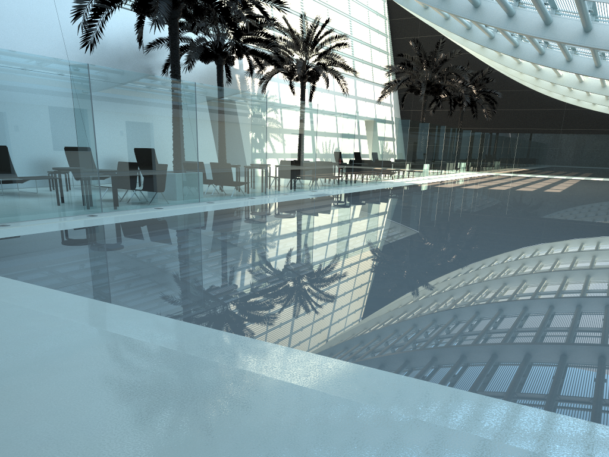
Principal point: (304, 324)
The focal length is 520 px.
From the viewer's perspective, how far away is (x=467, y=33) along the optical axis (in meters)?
19.4

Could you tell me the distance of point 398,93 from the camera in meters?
39.4

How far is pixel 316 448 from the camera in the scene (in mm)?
2447

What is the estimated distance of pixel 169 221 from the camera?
9.74 meters

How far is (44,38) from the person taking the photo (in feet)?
50.5

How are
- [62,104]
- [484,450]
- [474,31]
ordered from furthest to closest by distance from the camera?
[474,31] → [62,104] → [484,450]

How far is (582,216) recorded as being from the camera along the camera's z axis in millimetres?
12453

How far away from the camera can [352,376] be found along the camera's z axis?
10.8ft

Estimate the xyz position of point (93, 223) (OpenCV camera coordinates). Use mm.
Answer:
(-3706, -1785, 9115)

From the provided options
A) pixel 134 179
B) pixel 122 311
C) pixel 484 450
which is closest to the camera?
pixel 484 450

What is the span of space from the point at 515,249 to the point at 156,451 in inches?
276

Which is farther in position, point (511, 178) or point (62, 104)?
point (511, 178)

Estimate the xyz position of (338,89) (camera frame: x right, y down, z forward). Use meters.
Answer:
(2.06, -14.20, 31.27)

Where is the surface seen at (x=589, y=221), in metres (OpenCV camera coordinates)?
(6.42, -2.34, 11.70)

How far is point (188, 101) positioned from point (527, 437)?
11.2m

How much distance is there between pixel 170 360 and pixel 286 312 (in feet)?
4.69

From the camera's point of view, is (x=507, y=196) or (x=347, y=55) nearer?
(x=507, y=196)

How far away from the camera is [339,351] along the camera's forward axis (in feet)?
12.3

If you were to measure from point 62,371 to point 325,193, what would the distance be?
46.9 feet

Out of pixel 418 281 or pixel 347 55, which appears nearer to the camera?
pixel 418 281

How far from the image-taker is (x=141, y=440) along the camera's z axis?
2467 millimetres

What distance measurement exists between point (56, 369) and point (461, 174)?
3302cm

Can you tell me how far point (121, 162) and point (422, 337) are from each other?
845cm
